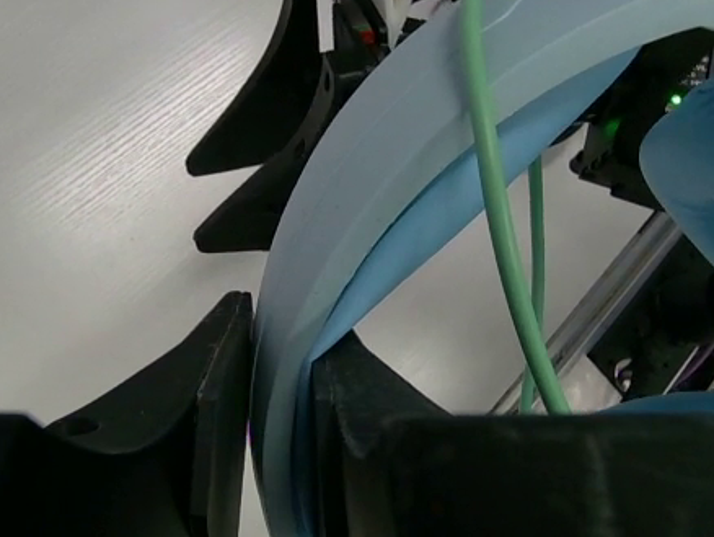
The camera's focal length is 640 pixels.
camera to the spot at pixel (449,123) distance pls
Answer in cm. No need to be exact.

About 9 centimeters from the camera.

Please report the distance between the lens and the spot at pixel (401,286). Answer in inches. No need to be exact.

Roughly 20 inches.

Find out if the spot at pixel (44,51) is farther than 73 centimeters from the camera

no

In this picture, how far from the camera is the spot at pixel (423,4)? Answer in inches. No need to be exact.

The spot at pixel (423,4) sits about 21 inches away.

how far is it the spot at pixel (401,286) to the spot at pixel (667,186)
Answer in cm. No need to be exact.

Around 35 centimeters.

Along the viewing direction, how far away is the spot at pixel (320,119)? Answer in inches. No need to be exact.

Estimated at 10 inches.

